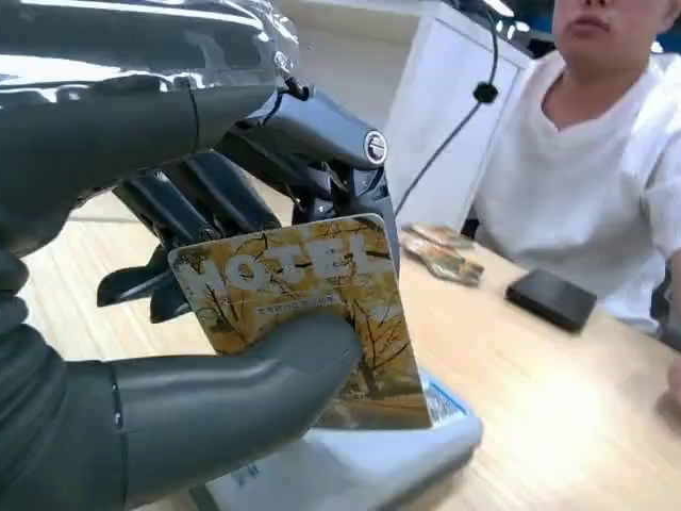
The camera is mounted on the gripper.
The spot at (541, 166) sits 63.9 cm from the camera.
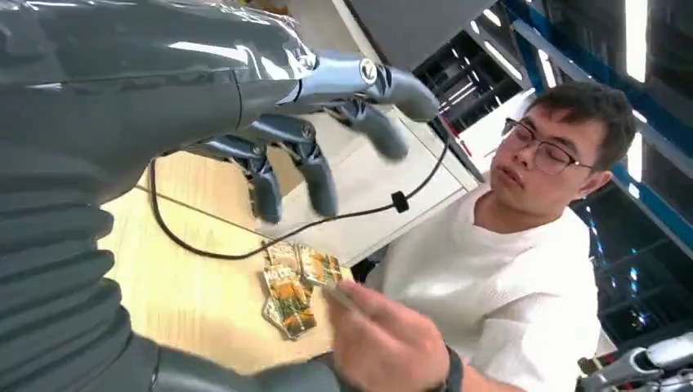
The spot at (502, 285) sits 52.8 cm from the camera.
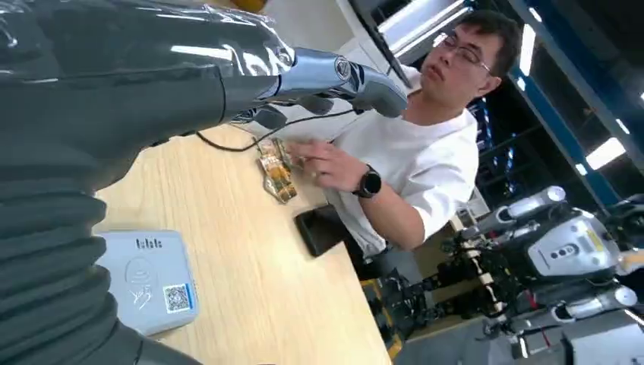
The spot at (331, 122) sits 64.8 cm from the camera.
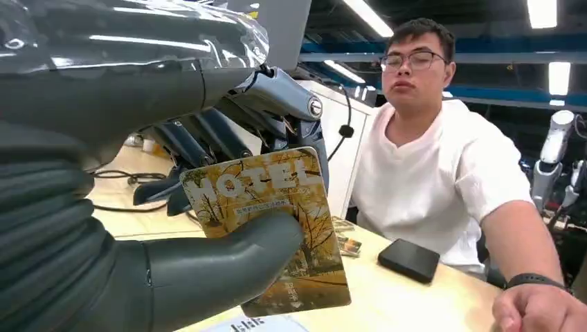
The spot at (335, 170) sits 59.9 cm from the camera.
